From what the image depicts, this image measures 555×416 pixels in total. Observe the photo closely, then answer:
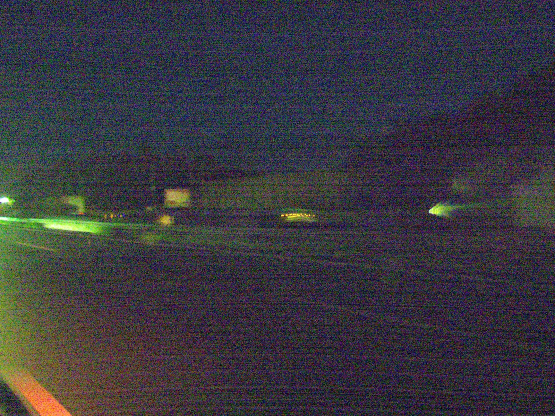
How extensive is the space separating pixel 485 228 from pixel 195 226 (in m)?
12.0

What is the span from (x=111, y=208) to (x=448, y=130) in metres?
68.1

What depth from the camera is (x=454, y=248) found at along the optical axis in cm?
973

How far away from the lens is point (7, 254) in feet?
42.6

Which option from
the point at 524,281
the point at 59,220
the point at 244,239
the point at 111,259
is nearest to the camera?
the point at 524,281

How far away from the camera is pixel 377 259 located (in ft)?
34.6

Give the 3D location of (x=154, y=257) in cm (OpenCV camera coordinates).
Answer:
(-428, 165, 1186)

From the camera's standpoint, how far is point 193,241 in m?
16.4

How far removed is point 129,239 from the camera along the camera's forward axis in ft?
66.6

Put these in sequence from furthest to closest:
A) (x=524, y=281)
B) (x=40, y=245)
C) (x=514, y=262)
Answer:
(x=40, y=245), (x=514, y=262), (x=524, y=281)

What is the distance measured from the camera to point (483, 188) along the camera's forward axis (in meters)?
31.9

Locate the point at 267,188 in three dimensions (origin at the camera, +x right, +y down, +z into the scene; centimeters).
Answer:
(-140, -260, 4731)

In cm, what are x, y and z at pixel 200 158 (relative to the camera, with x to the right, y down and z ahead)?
(-1667, -1033, 7439)

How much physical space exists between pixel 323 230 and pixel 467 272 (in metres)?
5.45

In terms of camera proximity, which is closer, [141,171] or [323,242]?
[323,242]

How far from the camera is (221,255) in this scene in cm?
1231

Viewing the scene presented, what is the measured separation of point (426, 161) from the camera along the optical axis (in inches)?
1300

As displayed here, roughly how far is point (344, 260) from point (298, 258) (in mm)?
1444

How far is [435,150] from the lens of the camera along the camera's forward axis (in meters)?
34.0

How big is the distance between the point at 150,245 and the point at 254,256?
22.5 ft

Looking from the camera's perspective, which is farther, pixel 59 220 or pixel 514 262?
pixel 59 220

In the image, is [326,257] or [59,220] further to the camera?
[59,220]

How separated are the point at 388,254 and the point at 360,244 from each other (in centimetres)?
181
